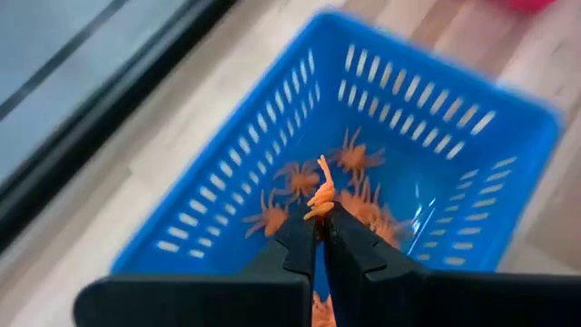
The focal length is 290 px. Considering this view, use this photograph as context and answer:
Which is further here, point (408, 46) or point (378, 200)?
point (378, 200)

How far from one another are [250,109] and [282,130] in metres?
0.033

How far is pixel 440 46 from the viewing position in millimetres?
194

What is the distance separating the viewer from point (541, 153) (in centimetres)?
10.8

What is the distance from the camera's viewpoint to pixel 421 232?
15.2cm

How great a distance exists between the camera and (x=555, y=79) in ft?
0.585

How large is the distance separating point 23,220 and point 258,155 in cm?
15.4

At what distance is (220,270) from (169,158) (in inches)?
3.09

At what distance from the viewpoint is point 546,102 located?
0.174 m

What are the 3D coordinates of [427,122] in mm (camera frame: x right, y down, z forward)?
(69, -22, 150)

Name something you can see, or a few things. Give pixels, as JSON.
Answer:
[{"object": "orange spider", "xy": [320, 193]}]

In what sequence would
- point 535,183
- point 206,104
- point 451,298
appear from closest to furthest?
point 451,298 < point 535,183 < point 206,104

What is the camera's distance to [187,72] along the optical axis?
0.206 meters

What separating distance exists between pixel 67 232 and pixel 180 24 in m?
0.152

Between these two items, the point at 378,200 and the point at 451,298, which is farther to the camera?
the point at 378,200

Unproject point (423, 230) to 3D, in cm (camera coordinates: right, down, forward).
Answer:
(6.8, 3.3, 15.2)

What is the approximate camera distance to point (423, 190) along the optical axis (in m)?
0.160

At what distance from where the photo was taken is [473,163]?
0.486 ft
